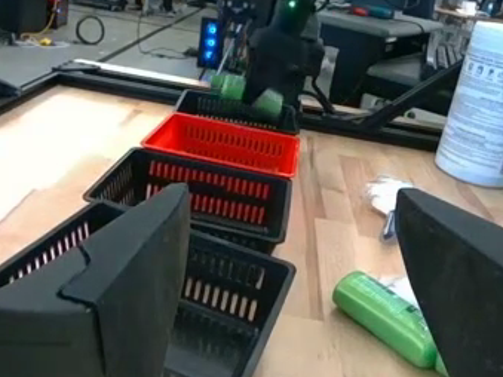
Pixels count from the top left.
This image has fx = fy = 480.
(1) Compared with the black bin seen at (x=241, y=198), which side is the green bottle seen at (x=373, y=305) on in the image, left or right?
A: left B: right
Solution: B
(2) With the black bin seen at (x=241, y=198) as the fixed target, is the green bottle moved down or up in the image?
A: up B: down
Solution: A
